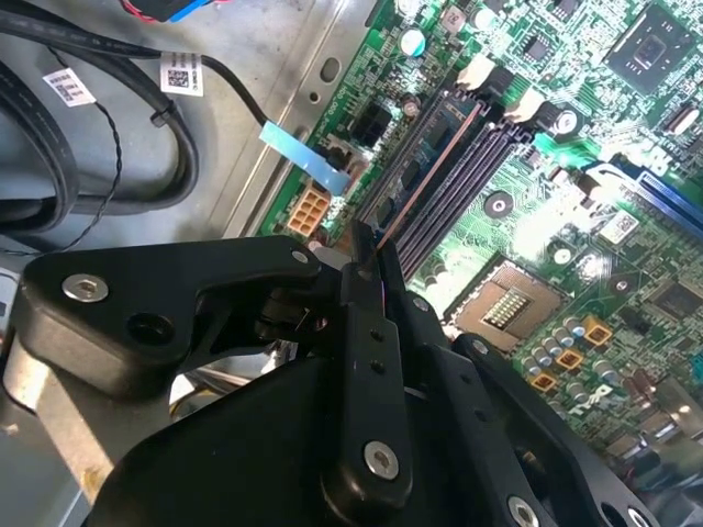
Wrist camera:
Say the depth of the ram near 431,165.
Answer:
Approximately 6.6 inches
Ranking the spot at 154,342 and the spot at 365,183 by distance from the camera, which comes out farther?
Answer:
The spot at 365,183
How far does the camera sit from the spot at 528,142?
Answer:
Approximately 6.0 inches
